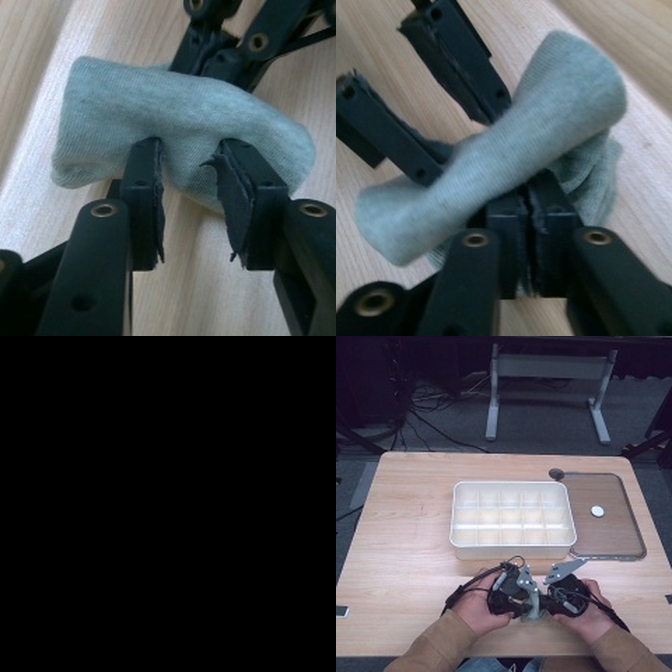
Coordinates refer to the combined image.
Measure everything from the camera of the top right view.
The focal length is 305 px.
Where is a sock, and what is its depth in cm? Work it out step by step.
Pixel: (503, 153)
Endpoints: (377, 249), (606, 58)
Span in the image = √((606 − 377)² + (249 − 58)²) = 298 px
Real span ≈ 7.2 cm
Distance from the camera = focal length × real span / span in the image = 305 × 7.2 / 298 = 7.4 cm
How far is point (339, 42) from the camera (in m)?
0.163
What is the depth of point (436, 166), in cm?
7.9
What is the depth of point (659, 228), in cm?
10.9
